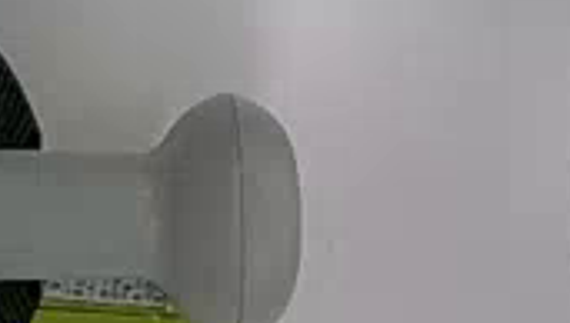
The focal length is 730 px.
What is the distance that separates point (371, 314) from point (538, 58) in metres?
0.214

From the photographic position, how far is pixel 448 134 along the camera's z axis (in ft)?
1.381

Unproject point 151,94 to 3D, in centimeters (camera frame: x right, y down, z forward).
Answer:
(-5.7, -2.8, 31.2)

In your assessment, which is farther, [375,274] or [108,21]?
[375,274]

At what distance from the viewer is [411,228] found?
398 mm

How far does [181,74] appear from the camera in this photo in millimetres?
322

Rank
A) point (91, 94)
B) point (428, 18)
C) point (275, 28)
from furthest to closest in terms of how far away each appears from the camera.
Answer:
point (428, 18), point (275, 28), point (91, 94)

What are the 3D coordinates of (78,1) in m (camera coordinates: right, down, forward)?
(-0.084, -0.065, 0.297)

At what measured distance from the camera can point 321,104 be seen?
0.368 m

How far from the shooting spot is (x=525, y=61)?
0.470 m

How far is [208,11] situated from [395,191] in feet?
0.460

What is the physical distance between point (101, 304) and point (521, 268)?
305 mm

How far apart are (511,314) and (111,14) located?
29.6 centimetres

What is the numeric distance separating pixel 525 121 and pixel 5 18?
1.049ft

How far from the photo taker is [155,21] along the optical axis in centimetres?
31.7

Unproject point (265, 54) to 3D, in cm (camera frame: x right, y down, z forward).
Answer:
(-1.0, -5.0, 35.0)

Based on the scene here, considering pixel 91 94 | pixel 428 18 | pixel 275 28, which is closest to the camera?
pixel 91 94

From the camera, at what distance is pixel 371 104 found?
1.274 ft

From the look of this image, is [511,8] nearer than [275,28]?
No

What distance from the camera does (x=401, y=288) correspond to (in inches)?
15.36

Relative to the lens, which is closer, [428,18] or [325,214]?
[325,214]

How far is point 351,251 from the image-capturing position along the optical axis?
1.220 feet

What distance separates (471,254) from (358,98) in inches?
4.77
